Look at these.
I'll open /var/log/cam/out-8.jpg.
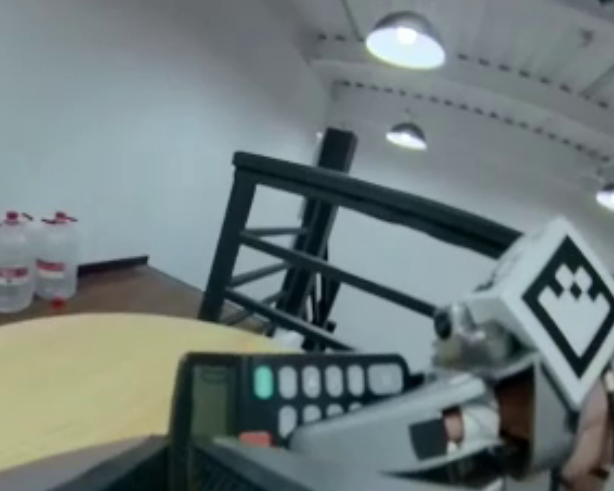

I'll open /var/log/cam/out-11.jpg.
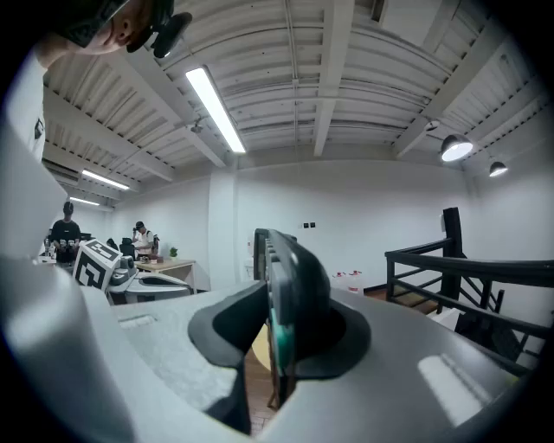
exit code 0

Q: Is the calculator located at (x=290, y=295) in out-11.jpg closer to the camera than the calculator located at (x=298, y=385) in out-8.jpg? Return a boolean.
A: true
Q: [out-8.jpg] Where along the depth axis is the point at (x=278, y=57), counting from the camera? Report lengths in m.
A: about 3.60 metres
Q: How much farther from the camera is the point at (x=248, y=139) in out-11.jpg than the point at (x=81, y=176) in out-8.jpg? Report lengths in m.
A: 0.54 metres
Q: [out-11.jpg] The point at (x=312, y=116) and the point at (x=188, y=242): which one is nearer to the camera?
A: the point at (x=312, y=116)
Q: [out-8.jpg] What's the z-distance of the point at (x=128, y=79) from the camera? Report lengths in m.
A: about 1.77 metres
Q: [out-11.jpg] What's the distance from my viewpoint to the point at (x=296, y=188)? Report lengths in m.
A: about 2.36 metres
